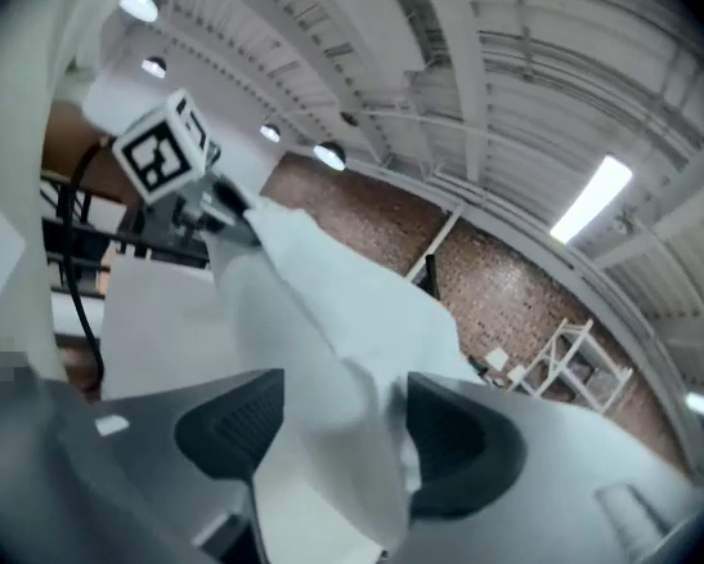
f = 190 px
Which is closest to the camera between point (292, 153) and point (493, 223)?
point (493, 223)

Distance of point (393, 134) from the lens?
2.82 meters

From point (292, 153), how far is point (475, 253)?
5.84 meters

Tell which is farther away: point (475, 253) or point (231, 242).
point (475, 253)

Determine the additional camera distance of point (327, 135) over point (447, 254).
1.42 meters

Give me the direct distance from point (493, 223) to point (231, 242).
3.29 meters

